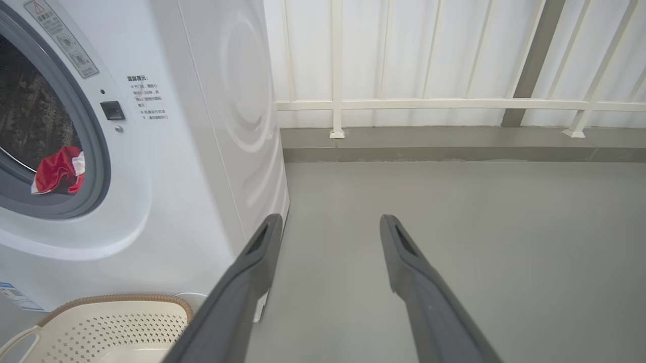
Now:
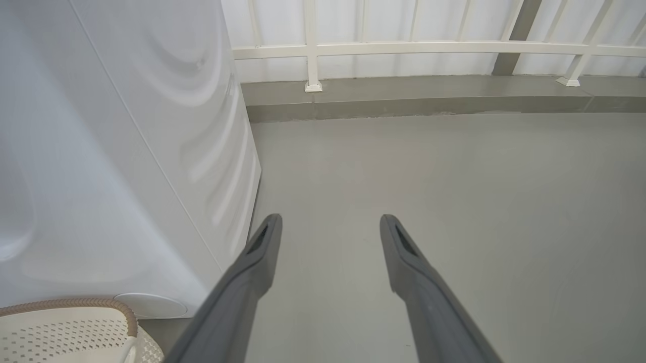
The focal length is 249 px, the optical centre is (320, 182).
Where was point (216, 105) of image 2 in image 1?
[265, 150]
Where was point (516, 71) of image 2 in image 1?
[523, 123]
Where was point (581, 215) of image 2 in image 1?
[582, 257]
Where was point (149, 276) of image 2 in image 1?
[208, 277]
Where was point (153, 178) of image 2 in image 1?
[228, 200]
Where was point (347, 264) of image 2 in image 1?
[363, 288]
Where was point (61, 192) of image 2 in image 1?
[173, 205]
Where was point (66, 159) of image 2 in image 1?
[186, 184]
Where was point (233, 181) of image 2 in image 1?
[270, 210]
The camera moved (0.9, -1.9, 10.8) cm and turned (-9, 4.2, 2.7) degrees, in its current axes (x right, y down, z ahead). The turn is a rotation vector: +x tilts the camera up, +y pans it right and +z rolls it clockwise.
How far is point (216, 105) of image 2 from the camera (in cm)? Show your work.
Same point in image 1: (265, 150)
Lens distortion: small
With the camera's turn undone = (265, 150) rotated by (9, -4.2, -2.7) degrees = (241, 111)
Shift in x = 241 − 216 = 25 px
Pixels from centre = 241 − 320 = -79 px
Depth = (focal length × move right − pixels from centre × move ahead) / shift = (249 × 0.9 − (-79) × 10.8) / 25 = (224.1 − (-853.2)) / 25 = 1077.3 / 25 = 43.1 cm
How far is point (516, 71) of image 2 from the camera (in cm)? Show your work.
Same point in image 1: (523, 123)
Lens distortion: too large to triangulate
Estimated depth ≈ 109.8 cm
